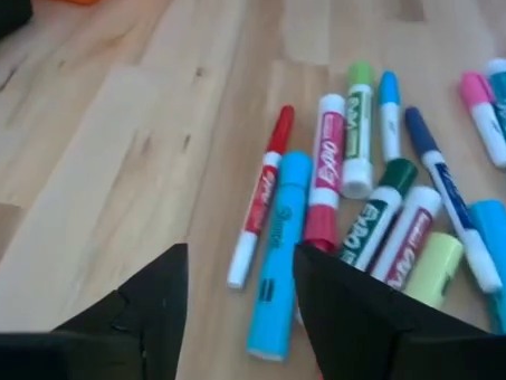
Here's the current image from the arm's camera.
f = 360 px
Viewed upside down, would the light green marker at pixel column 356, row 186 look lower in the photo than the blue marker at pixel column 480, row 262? yes
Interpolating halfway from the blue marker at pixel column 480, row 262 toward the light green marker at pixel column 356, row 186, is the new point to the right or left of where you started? left
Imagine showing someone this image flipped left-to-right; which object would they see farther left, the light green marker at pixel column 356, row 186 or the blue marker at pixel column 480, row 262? the blue marker
